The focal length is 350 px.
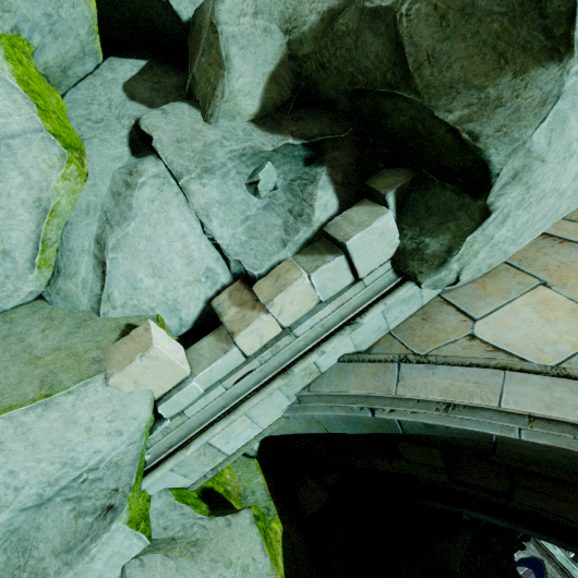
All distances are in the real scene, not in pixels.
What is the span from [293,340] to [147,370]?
1246 mm

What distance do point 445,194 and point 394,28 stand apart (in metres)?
1.26

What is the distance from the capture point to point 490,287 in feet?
11.2

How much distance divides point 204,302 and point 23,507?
7.00 feet

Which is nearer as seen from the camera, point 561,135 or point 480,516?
point 561,135

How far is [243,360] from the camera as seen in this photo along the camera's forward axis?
3128mm

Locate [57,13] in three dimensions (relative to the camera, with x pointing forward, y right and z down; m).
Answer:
(3.50, -2.46, -2.92)

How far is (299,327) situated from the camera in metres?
3.15

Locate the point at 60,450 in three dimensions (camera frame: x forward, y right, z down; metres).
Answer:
(2.65, -1.75, 1.24)

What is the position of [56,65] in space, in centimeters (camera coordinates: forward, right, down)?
(382, -268, -257)

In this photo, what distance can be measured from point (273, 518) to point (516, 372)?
2.78 m

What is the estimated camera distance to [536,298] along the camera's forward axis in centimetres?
318

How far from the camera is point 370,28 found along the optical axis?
253 cm

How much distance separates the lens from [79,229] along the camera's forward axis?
3355mm

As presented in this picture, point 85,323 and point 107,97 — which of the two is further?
point 107,97

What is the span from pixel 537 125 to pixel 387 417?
2383mm

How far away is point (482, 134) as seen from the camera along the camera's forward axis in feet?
7.78

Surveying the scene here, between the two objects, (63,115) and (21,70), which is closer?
(21,70)

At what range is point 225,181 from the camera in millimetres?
3293

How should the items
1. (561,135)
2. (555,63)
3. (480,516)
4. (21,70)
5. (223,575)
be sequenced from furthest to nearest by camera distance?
1. (480,516)
2. (21,70)
3. (223,575)
4. (561,135)
5. (555,63)

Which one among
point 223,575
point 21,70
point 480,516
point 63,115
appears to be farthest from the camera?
point 480,516

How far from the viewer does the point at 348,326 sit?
317 centimetres

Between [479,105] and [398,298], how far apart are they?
161 centimetres
